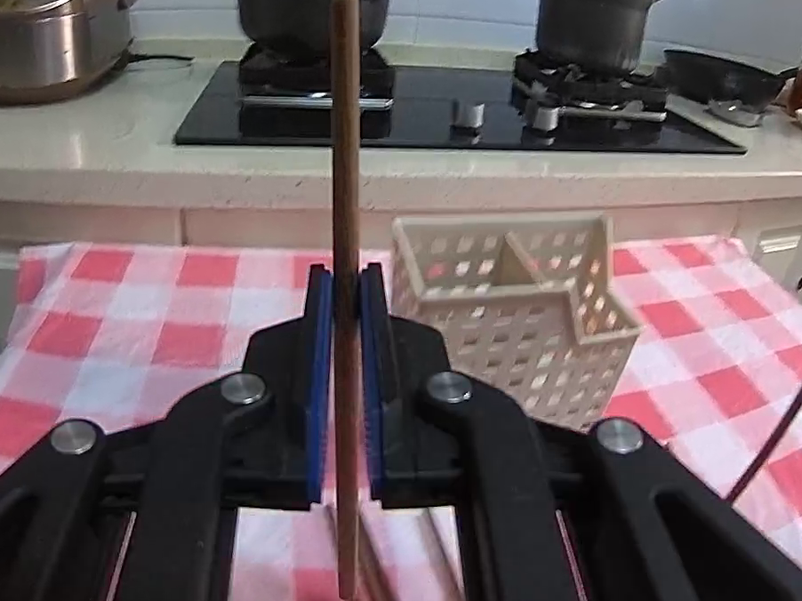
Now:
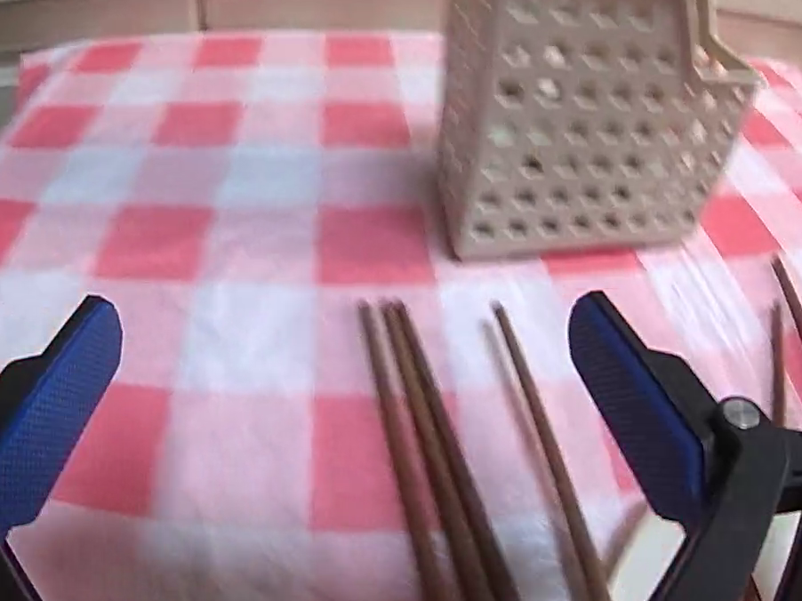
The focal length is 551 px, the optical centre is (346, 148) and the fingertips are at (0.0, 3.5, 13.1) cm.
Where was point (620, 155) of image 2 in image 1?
[522, 397]
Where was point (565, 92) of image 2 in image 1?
[476, 368]
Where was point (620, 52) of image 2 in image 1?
[518, 337]
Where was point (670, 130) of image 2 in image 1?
[562, 375]
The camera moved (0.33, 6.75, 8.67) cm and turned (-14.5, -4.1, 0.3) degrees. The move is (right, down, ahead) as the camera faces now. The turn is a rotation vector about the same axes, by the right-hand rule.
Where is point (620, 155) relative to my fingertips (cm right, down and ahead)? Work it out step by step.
In image 1: (522, 397)
Lens distortion: too large to triangulate
Depth ~ 22.5 cm
Right of the camera ~ 12.2 cm
Down from the camera ~ 0.3 cm
Offset = (right, down, depth) - fingertips = (12.2, 0.3, 22.5) - (0.0, 3.5, 13.1) = (12.2, -3.2, 9.4) cm
Between the fingers? no
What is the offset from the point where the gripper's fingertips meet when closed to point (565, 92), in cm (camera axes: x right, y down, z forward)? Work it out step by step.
In image 1: (476, 368)
Lens distortion: too large to triangulate
Depth ~ 20.6 cm
Right of the camera ~ 8.7 cm
Down from the camera ~ -2.2 cm
Offset = (right, down, depth) - fingertips = (8.7, -2.2, 20.6) - (0.0, 3.5, 13.1) = (8.7, -5.7, 7.5) cm
Between the fingers? no
